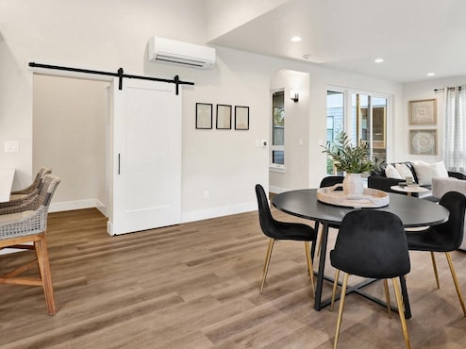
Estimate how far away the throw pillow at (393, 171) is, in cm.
581.8
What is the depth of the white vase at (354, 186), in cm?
256.4
